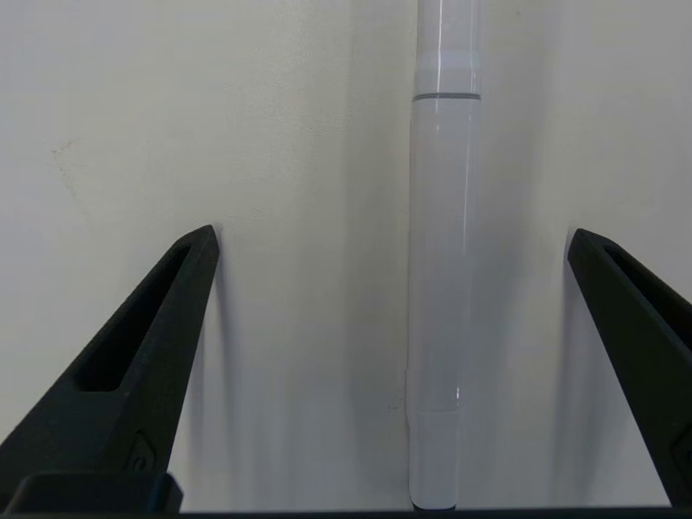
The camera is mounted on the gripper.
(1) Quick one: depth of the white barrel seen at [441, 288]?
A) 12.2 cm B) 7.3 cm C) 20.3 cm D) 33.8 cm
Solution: A) 12.2 cm
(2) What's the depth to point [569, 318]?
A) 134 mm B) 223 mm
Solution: A) 134 mm
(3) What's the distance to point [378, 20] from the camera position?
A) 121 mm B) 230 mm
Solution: A) 121 mm
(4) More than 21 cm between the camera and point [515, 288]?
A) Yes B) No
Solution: B) No
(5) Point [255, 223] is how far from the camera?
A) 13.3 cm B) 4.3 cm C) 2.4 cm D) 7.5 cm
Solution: A) 13.3 cm
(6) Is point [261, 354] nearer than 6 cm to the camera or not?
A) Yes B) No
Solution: B) No
